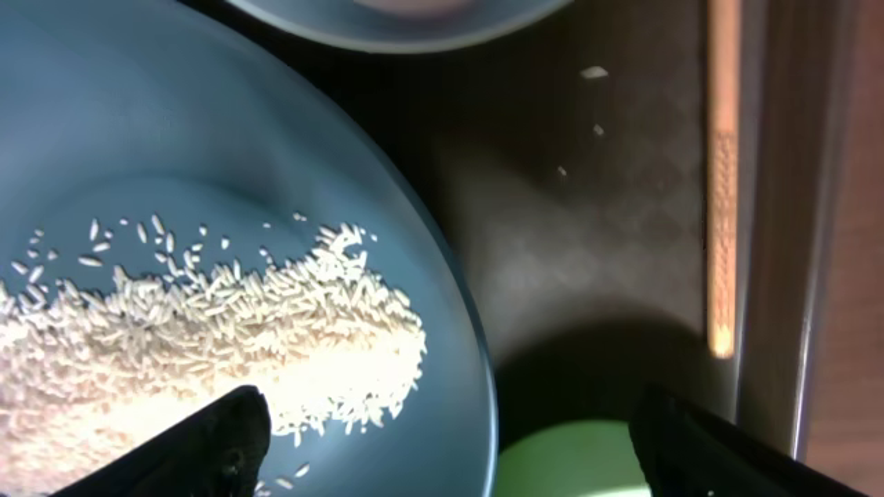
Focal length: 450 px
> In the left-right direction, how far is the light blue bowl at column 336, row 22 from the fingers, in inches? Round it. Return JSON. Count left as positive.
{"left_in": 1}
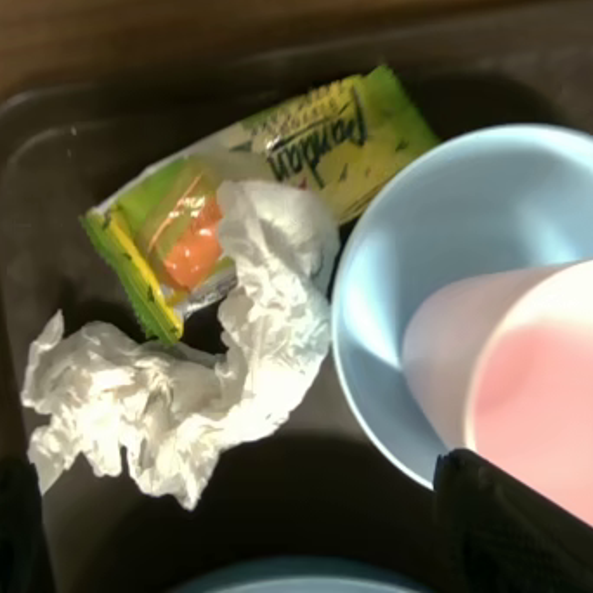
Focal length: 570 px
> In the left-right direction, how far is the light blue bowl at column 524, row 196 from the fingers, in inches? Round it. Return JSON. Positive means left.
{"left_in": -4}
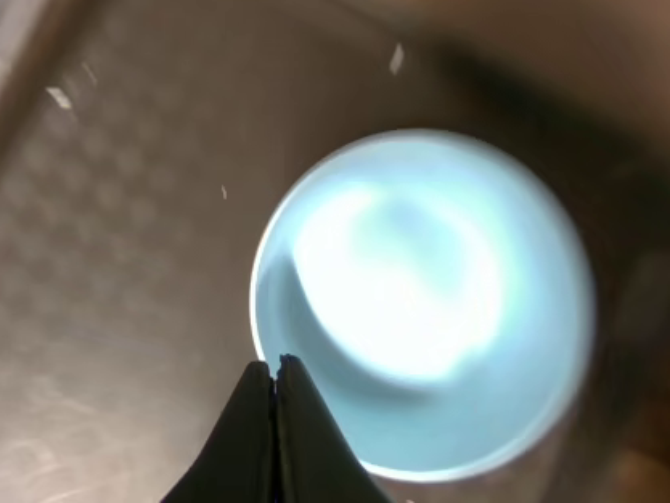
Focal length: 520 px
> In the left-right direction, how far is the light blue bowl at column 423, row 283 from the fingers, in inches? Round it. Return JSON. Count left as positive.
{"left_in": -3}
